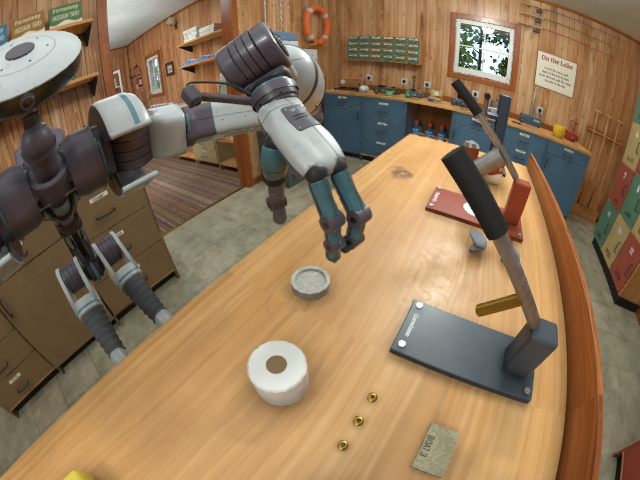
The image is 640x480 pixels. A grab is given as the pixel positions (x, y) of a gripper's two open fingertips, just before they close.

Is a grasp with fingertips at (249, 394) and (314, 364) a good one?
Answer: Yes

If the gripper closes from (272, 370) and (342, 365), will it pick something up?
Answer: No

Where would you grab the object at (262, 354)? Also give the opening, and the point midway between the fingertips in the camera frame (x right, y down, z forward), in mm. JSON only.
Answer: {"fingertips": [[244, 386], [315, 365]], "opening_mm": 89, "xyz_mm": [-47, 162, 291]}

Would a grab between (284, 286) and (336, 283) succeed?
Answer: Yes

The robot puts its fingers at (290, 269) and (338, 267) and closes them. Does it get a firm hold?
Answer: No

